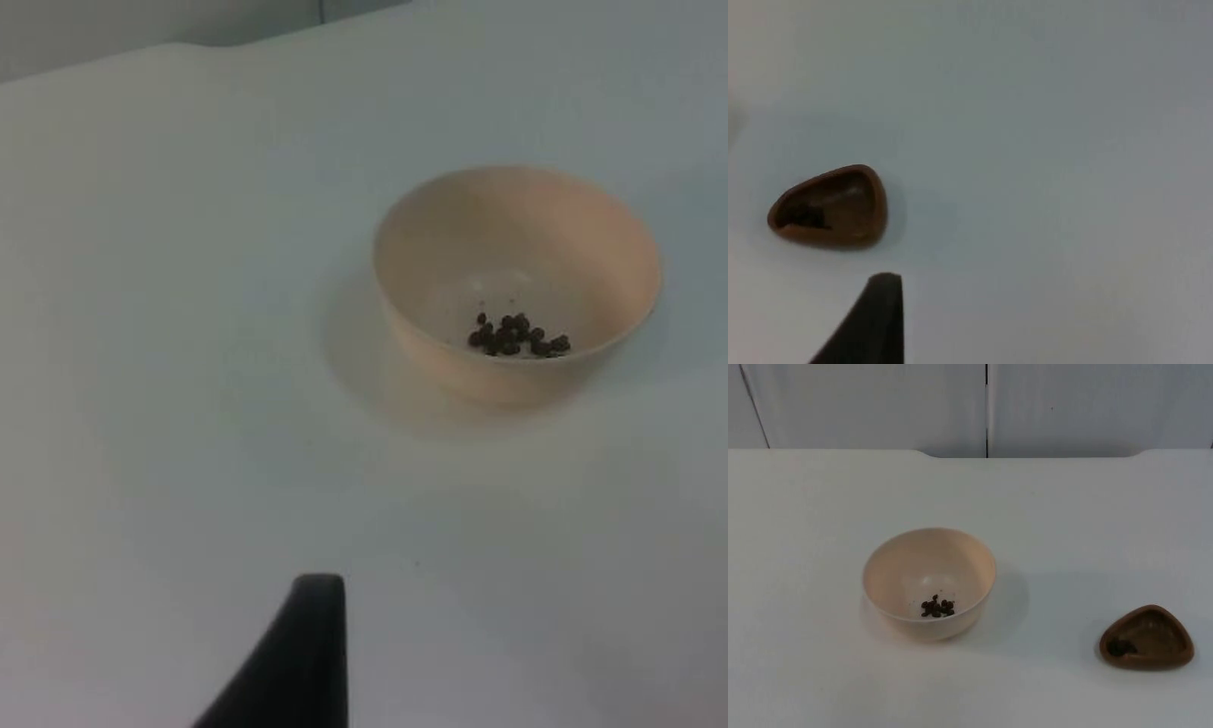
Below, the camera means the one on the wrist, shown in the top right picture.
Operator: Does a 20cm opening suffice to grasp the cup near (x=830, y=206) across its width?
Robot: yes
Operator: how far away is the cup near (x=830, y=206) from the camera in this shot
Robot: 46.8cm
